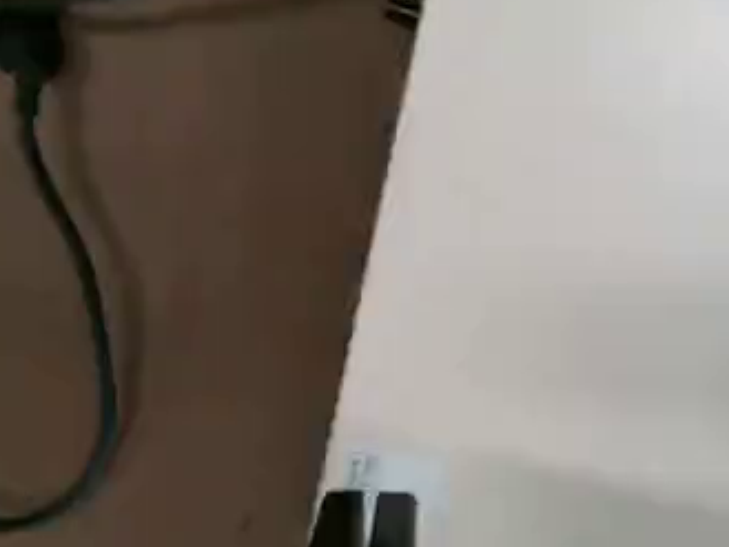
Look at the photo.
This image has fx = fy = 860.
[INFO] depth reading for pixel (251, 235): 42 centimeters.
[INFO] camera-to-pixel (38, 426) distance: 45 centimeters.
[INFO] sensor-to-pixel (594, 109) distance: 20 centimeters.
[INFO] depth reading for pixel (583, 244): 21 centimeters.
[INFO] pixel (453, 339) observed depth: 21 centimeters.
[INFO] pixel (213, 184) depth from viewpoint: 42 centimeters.
[INFO] pixel (528, 83) depth from viewpoint: 20 centimeters.
